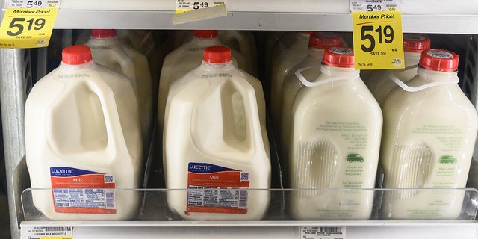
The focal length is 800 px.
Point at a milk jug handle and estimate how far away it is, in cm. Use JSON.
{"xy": [110, 119], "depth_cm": 115.4}
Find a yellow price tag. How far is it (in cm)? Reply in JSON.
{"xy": [378, 40], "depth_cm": 112.8}
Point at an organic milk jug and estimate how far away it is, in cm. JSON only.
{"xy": [83, 141], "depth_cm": 117.9}
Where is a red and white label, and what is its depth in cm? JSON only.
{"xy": [82, 191], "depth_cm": 116.8}
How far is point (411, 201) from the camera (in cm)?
121.7
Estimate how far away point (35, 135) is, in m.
1.15
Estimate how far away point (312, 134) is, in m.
1.18
